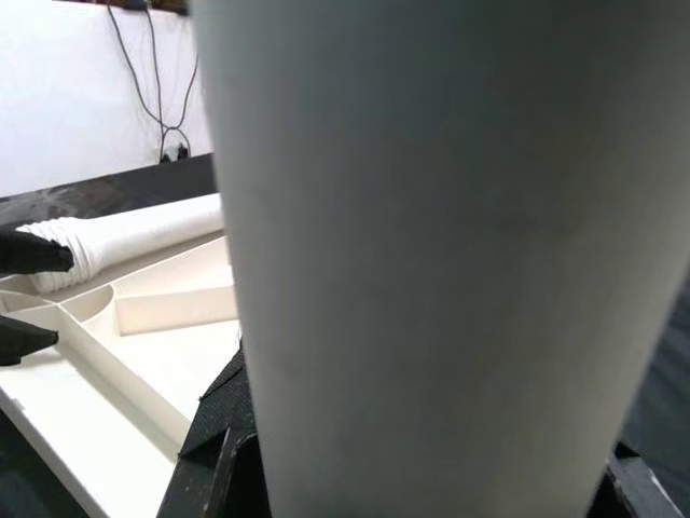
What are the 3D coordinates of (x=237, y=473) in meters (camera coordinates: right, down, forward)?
(-0.016, 0.032, 0.065)

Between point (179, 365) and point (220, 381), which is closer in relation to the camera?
point (220, 381)

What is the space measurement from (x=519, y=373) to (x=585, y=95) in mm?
32

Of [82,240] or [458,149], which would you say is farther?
[82,240]

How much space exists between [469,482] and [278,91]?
55mm

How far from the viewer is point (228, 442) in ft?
0.220

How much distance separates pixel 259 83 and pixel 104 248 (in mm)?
295

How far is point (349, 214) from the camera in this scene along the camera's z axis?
0.164 feet

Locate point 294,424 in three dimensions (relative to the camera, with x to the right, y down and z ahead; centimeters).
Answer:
(-0.7, 2.3, 6.1)

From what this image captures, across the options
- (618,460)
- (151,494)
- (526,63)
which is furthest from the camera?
(151,494)

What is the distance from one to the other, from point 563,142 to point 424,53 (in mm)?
17

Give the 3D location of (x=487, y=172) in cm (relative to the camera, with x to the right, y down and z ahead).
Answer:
(1.5, -0.9, 4.7)

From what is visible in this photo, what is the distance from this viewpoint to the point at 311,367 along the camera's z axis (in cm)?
5.6

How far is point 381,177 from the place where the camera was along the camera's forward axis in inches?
1.90

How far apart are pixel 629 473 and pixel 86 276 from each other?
0.325 m

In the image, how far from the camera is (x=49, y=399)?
0.803 feet

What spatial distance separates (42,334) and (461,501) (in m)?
0.277

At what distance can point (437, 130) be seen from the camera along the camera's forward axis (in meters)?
0.046

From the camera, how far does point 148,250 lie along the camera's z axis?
1.083ft

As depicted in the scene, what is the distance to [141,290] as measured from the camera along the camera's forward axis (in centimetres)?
32.5

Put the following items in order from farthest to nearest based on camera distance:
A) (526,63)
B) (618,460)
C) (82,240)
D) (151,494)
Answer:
(82,240), (151,494), (618,460), (526,63)

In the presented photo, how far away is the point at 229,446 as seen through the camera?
0.219 ft

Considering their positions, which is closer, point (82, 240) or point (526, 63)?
point (526, 63)
